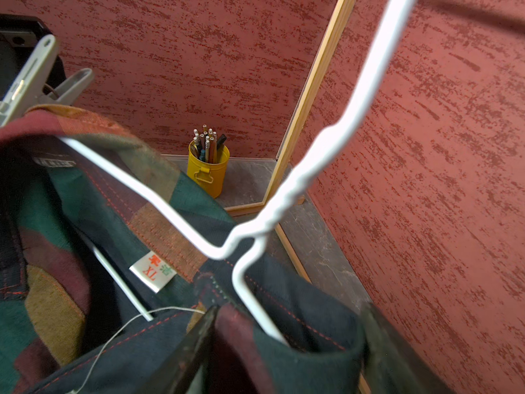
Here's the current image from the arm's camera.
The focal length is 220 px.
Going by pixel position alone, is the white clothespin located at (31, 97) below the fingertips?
No.
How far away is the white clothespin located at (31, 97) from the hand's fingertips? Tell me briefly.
Roughly 167mm.
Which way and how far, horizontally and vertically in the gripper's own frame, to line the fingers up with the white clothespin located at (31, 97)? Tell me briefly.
The gripper should go 135mm to the left and 78mm up.
